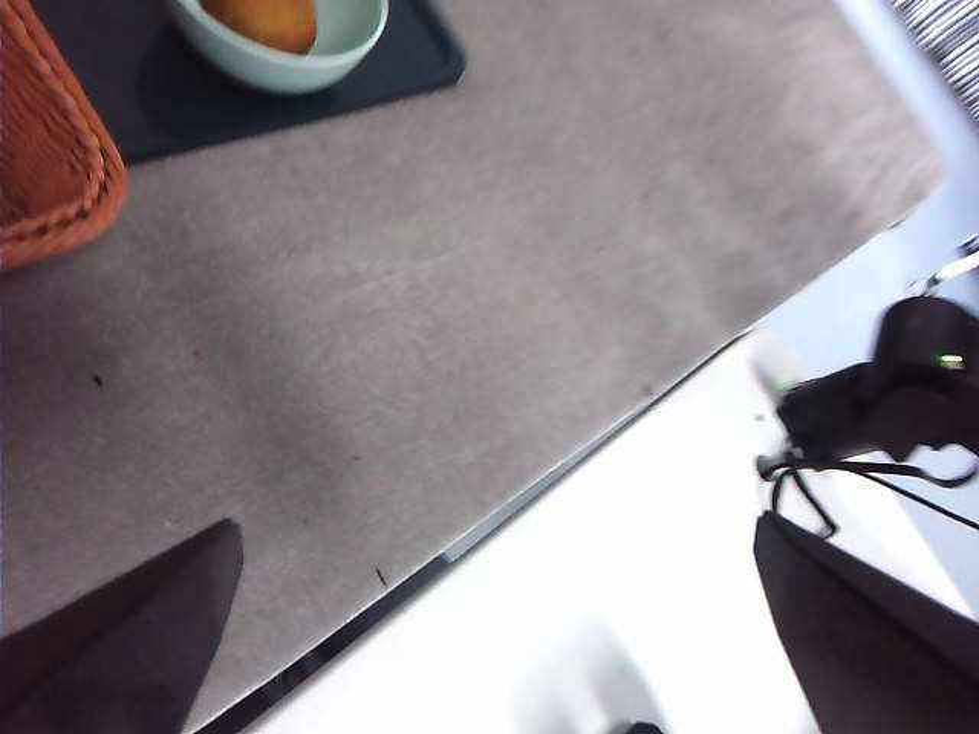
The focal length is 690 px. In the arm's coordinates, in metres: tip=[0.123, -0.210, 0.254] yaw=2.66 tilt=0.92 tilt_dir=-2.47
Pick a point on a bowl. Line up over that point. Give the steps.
Bowl: at (348, 23)
Spot straight below the gripper: (260, 642)
Gap right in the picture ≈ -0.007 m, ignoring height (the point only appears right of the landing spot because of the viewpoint)
Gap up in the picture ≈ 0.338 m
Picture right, in the arm's axes = (cos(yaw), sin(yaw)) = (cos(2.66), sin(2.66)) = (-0.886, 0.463)
Picture up, in the arm's axes = (-sin(yaw), cos(yaw)) = (-0.463, -0.886)
Move = gap right × picture right + gap up × picture up = -0.007 × (-0.886, 0.463) + 0.338 × (-0.463, -0.886) = (-0.150, -0.303) m
Target = tip + move = (0.123, -0.210) + (-0.150, -0.303) = (-0.027, -0.513) m
Length of the move = √((-0.150)² + (-0.303)²) = 0.338 m
Lined up before the move (within 0.02 m)? 0.338 ≥ 0.02, so no
